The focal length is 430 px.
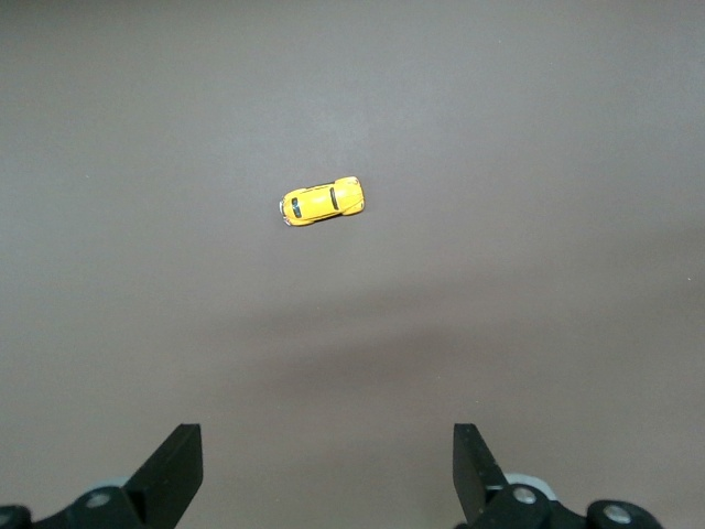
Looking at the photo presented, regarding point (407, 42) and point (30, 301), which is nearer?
point (407, 42)

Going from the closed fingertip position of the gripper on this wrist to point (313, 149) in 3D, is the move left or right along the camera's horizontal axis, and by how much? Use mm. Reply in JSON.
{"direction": "left", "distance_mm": 46}

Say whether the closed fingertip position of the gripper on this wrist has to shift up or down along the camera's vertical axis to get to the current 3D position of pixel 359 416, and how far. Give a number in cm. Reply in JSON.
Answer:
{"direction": "down", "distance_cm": 15.3}

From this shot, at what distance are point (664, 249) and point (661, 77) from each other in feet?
0.753

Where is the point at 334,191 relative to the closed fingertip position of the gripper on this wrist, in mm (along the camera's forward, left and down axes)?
(389, 18, -163)

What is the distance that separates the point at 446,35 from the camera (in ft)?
1.782

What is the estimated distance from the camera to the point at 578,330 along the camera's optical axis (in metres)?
0.610

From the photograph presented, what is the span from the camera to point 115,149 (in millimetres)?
559

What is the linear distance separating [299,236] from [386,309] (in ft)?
0.516

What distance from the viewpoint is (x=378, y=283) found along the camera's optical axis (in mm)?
595

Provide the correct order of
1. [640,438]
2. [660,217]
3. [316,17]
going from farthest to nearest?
1. [640,438]
2. [660,217]
3. [316,17]

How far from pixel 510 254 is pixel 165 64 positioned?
0.520 meters

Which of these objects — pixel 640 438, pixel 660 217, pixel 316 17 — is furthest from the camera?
pixel 640 438

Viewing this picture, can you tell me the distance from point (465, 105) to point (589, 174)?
19.5cm

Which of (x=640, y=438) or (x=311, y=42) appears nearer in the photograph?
(x=311, y=42)

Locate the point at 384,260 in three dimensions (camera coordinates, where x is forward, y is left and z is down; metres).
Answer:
(0.590, -0.040, -0.012)

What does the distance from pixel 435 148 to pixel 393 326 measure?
9.86 inches

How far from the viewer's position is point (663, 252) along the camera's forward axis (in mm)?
594

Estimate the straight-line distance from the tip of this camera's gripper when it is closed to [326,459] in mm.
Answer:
521

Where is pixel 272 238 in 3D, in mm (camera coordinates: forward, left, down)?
(583, 113, -42)

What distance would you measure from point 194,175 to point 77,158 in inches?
6.09

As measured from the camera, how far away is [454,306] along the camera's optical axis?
602mm

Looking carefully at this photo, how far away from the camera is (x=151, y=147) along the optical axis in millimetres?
559

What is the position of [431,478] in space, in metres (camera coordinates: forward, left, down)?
(0.643, -0.114, 0.317)

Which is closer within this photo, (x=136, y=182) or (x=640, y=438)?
(x=136, y=182)

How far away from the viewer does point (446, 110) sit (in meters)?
0.558

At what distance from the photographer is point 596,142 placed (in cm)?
56.8
